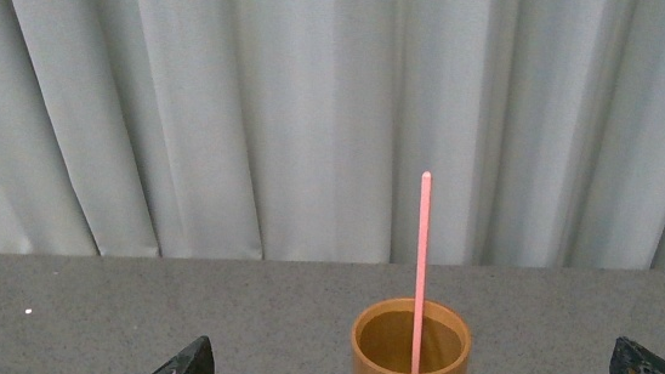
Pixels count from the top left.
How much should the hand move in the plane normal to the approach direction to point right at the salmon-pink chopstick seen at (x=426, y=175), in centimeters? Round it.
Right by 4cm and down by 7cm.
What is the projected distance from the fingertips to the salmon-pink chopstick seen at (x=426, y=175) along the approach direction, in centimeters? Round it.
Around 26cm.
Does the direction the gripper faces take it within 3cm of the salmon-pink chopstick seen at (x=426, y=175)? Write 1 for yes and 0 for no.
0
